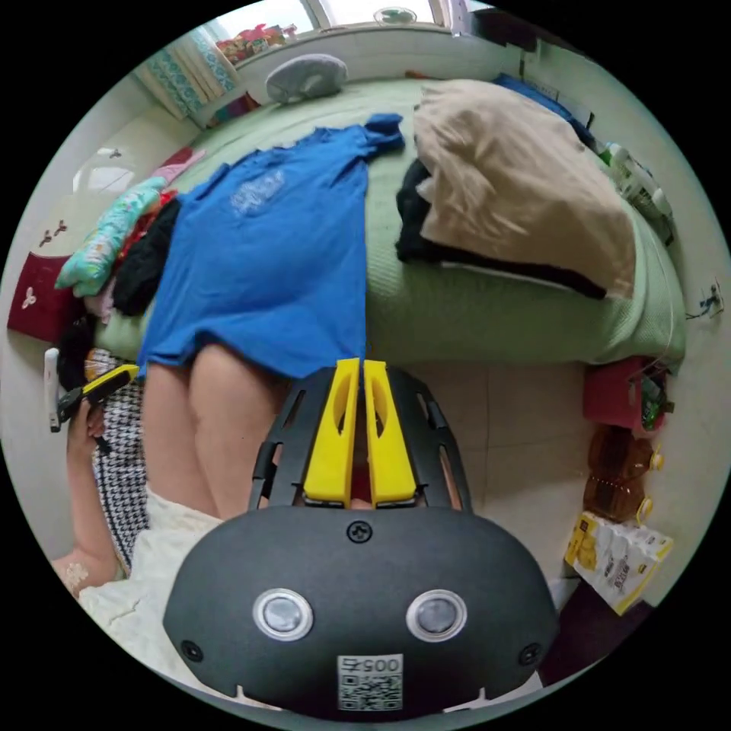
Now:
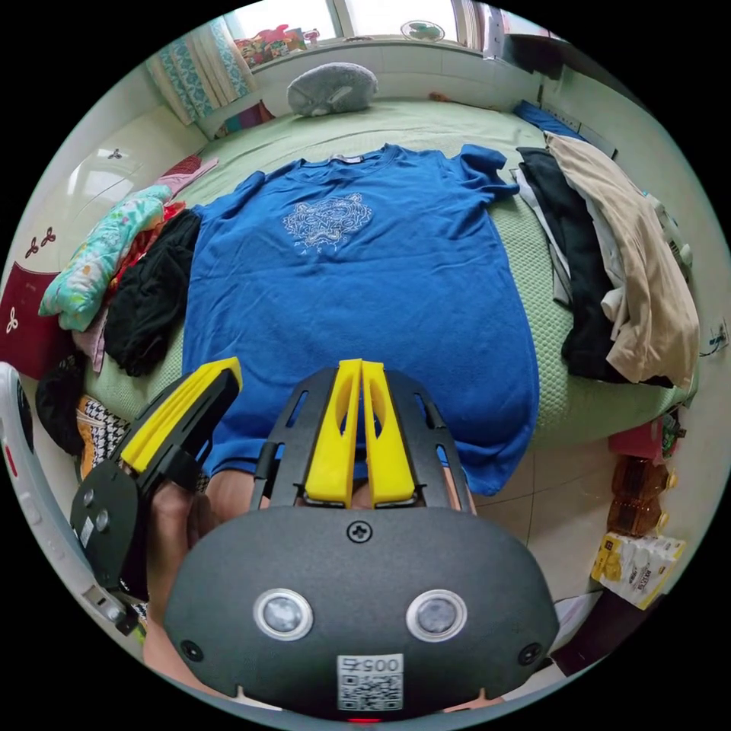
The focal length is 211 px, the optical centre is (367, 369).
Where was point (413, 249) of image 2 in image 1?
[301, 201]
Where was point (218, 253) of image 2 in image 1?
[191, 224]
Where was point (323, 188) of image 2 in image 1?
[262, 170]
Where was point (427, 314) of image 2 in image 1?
[294, 238]
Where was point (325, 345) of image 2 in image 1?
[236, 267]
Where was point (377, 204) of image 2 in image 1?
[291, 175]
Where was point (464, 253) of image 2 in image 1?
[334, 195]
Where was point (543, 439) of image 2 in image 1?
[396, 329]
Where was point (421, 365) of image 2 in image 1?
[282, 269]
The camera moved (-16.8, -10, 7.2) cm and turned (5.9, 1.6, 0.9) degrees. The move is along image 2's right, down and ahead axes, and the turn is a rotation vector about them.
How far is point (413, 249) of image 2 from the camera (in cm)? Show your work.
Same point in image 1: (301, 201)
Lens distortion: too large to triangulate
Depth by eye ≈ 21.5 cm
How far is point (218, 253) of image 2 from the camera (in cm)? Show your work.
Same point in image 1: (191, 224)
Lens distortion: too large to triangulate
Depth by eye ≈ 23.6 cm
